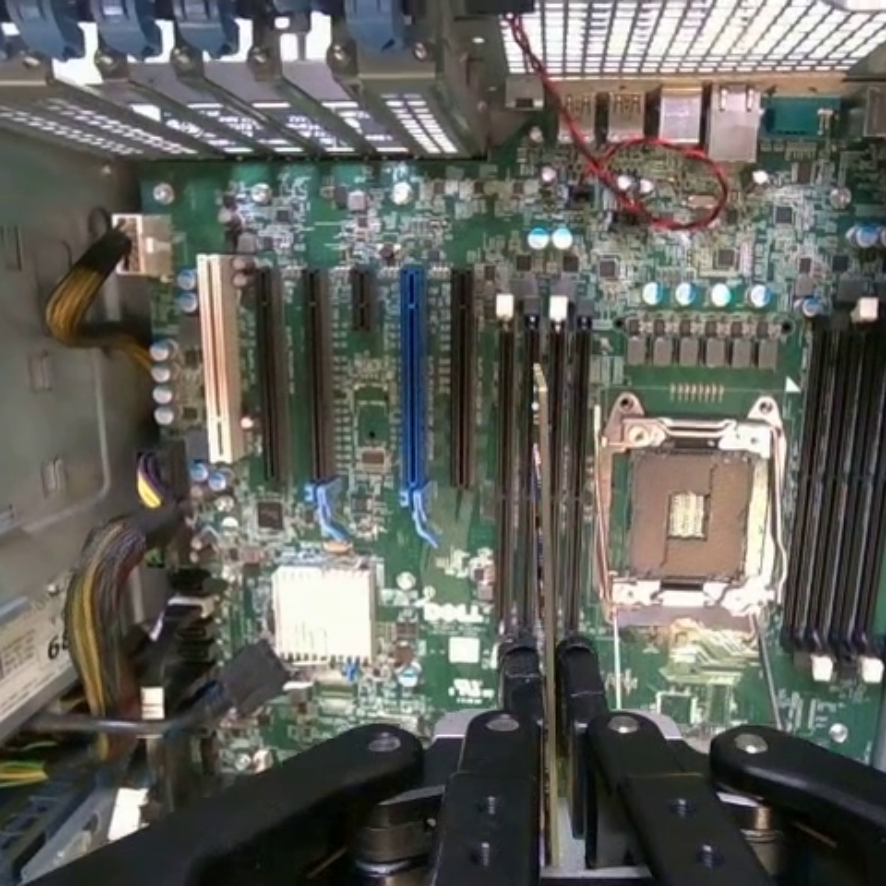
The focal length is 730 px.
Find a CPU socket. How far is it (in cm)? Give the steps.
Pixel: (693, 488)
Edges: (691, 419), (691, 610)
Apparent span = 610 - 419 = 191 px
Physical span: about 8.2 cm
Distance = focal length * physical span / apparent span = 730 * 8.2 / 191 = 31.3 cm
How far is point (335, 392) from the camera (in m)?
0.310
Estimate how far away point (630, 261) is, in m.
0.288
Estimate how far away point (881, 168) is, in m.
0.274
